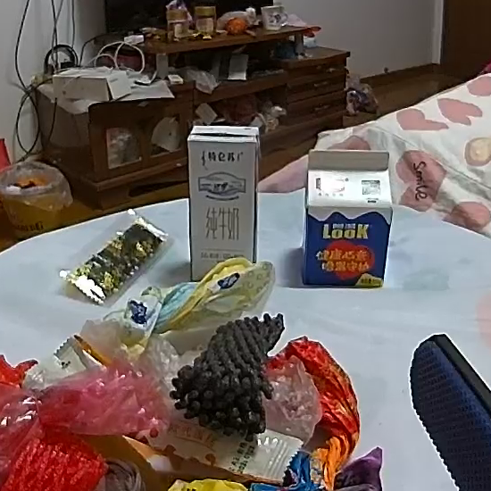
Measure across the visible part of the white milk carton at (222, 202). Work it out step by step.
Physical size: about 5.7 cm
Endpoints: (187, 202), (257, 202)
Size in pixels = 257 - 187 = 70 px
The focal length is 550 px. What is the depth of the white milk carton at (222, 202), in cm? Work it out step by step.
Distance = focal length * physical size / size in pixels = 550 * 5.7 / 70 = 44.8 cm
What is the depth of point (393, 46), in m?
3.656
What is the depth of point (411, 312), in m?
0.409
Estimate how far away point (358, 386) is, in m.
0.344
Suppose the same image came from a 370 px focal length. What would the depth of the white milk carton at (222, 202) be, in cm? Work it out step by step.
Distance = focal length * physical size / size in pixels = 370 * 5.7 / 70 = 30.1 cm
